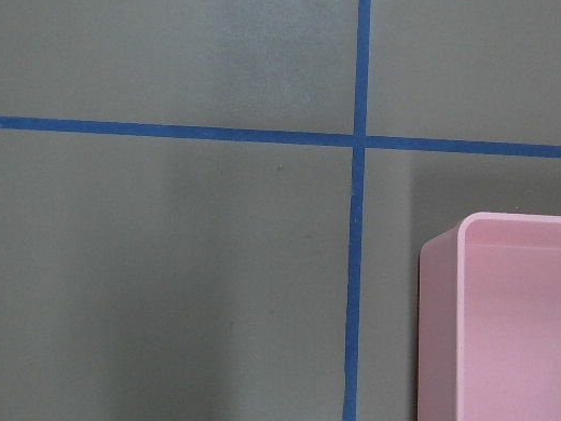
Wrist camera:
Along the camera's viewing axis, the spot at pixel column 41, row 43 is 40.7 centimeters out.
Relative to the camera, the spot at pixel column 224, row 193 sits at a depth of 39.6 centimeters.
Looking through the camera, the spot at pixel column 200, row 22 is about 41.4 centimeters away.
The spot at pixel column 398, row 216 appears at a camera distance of 39.8 centimeters.
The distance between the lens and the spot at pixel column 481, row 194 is 40.2 centimeters.
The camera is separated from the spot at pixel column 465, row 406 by 38.0 centimeters.
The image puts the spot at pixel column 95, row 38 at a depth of 40.9 centimeters.
